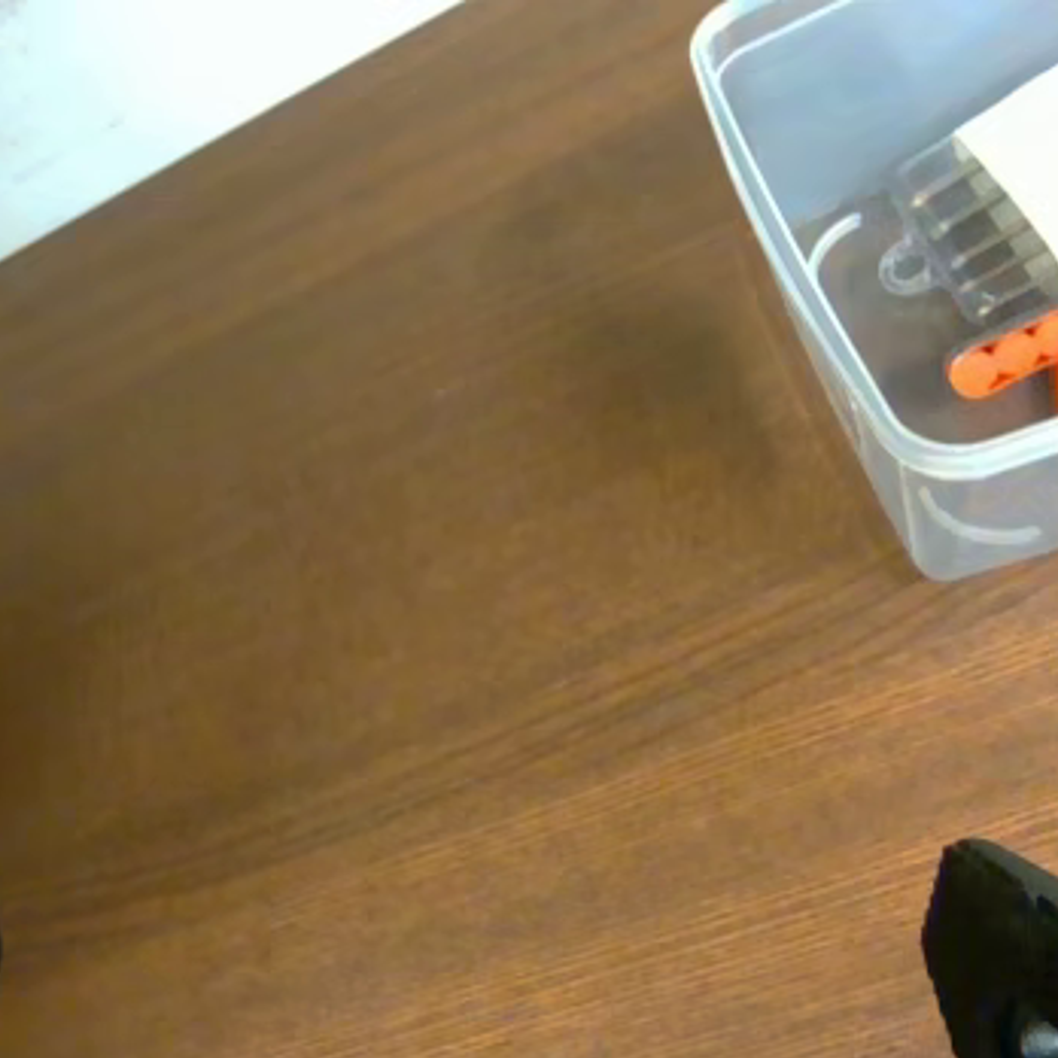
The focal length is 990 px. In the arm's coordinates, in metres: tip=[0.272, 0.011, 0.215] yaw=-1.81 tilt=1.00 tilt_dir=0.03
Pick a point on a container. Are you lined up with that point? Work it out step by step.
Container: pixel (840, 89)
Going straight down, the gripper lands at: (765, 1015)
Offset right in the image ≈ 0.070 m
Offset up in the image ≈ 0.285 m
Image right, in the arm's axes = (cos(yaw), sin(yaw)) = (cos(-1.81), sin(-1.81)) = (-0.237, -0.972)
Image up, in the arm's axes = (-sin(yaw), cos(yaw)) = (0.972, -0.237)
Move = offset right * image right + offset up * image up = 0.070 * (-0.237, -0.972) + 0.285 * (0.972, -0.237) = (0.260, -0.136) m
New position = tip + move = (0.272, 0.011) + (0.260, -0.136) = (0.532, -0.125) m
Length of the move = sqrt(0.260^2 + (-0.136)^2) = 0.293 m
Lined up (within 0.02 m)? 0.293 >= 0.02, so no
